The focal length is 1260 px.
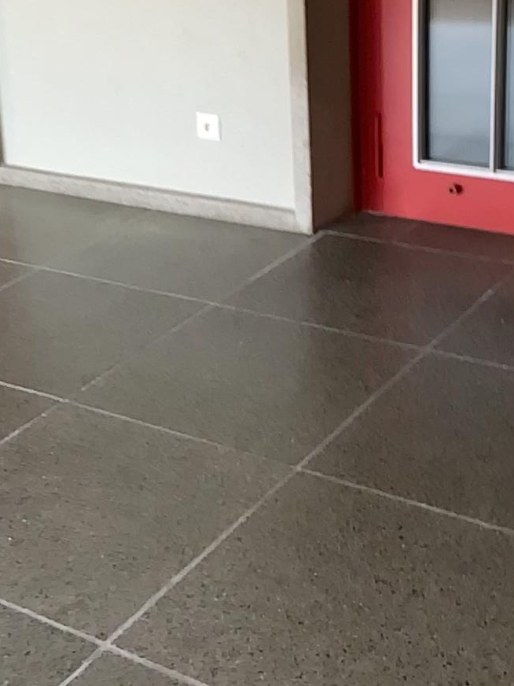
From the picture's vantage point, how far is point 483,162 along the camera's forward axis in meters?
4.12

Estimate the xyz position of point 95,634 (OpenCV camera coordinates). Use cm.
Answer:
(-29, 52, 234)

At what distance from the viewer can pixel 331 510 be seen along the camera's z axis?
8.82ft

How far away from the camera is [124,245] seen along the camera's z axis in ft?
13.7

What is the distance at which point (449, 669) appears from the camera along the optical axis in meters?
2.23

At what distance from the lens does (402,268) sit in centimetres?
389

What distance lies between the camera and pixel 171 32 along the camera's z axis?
4.24m

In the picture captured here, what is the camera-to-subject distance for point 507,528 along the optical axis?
2.61 m

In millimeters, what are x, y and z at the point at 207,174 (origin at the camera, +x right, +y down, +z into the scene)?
(-174, -591, 4388)

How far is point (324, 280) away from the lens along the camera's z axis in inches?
151

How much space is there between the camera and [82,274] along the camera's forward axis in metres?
3.95
